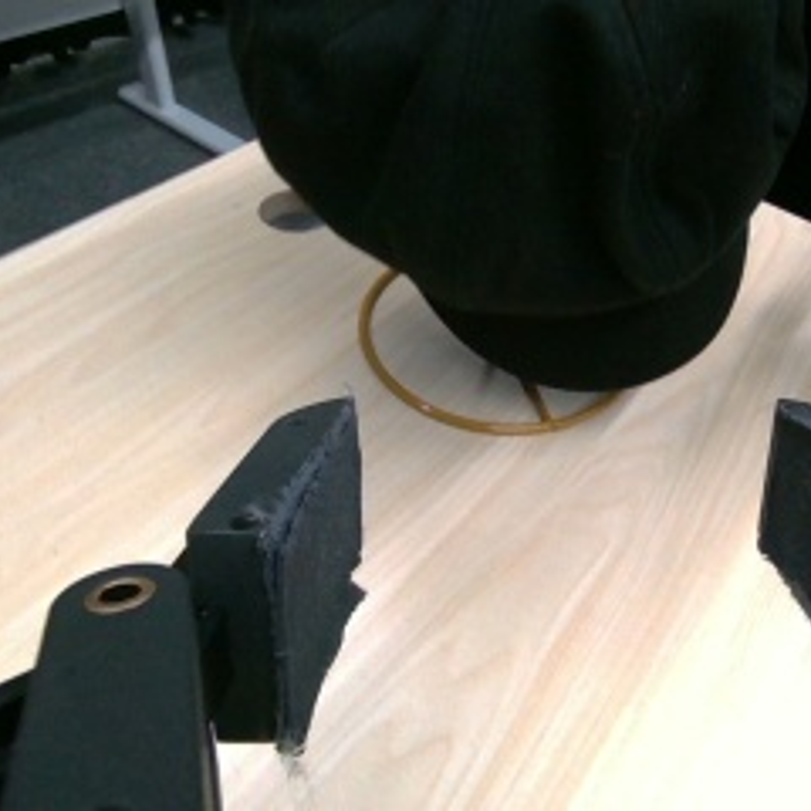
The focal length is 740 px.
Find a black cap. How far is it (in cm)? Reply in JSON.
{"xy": [532, 143], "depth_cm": 23.1}
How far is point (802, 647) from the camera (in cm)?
31.8
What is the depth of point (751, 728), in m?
0.293
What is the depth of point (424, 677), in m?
0.292
